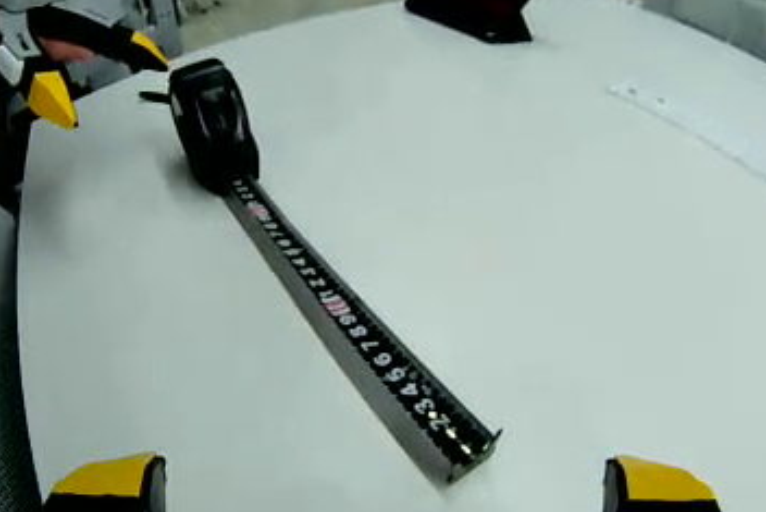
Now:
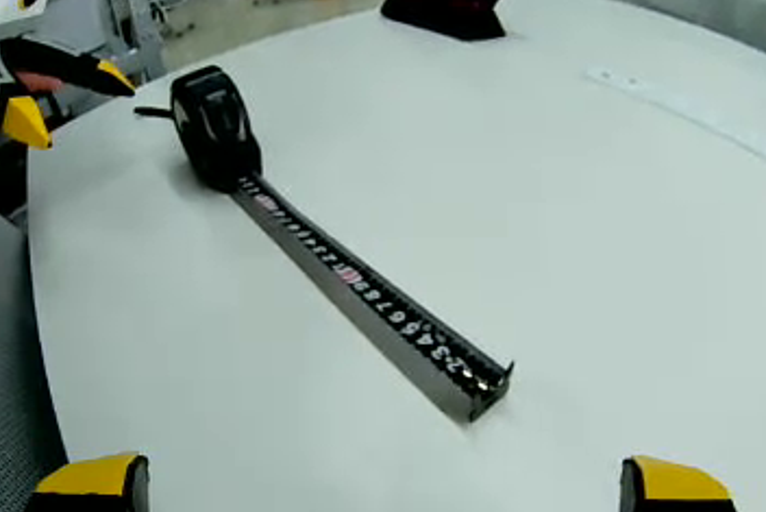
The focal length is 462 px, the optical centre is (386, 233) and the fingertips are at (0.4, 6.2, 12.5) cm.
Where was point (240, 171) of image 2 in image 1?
[235, 173]
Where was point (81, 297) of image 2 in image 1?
[67, 299]
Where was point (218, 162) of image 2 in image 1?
[212, 163]
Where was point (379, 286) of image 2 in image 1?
[367, 321]
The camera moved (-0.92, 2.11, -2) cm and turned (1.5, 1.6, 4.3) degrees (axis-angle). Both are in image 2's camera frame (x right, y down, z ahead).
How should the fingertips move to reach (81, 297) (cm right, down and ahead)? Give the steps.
In image 1: (67, 299)
Lens distortion: too large to triangulate
Depth ≈ 26.5 cm
Right of the camera ≈ -20.9 cm
Down from the camera ≈ 4.4 cm
Offset = (right, down, depth) - fingertips = (-20.9, 4.4, 26.5) - (0.4, 6.2, 12.5) = (-21.3, -1.8, 14.0) cm
Between the fingers? no
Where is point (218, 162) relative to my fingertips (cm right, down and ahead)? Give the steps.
In image 1: (212, 163)
Lens distortion: small
With the camera's turn undone = (212, 163) rotated by (-1.5, -1.6, -4.3) degrees = (193, 188)
Shift in y = 188 - 162 = 26 px
Pixels from centre = 188 - 233 = -45 px
Depth = (focal length · move down - pixels from centre · move ahead) / shift = (462 · 2.11 - (-45) · (-2)) / 26 = (974.82 - 90) / 26 = 884.82 / 26 = 34.0 cm
Right of the camera ≈ -13.0 cm
Down from the camera ≈ -5.5 cm
Offset = (right, down, depth) - fingertips = (-13.0, -5.5, 34.0) - (0.4, 6.2, 12.5) = (-13.4, -11.7, 21.5) cm
Between the fingers? no
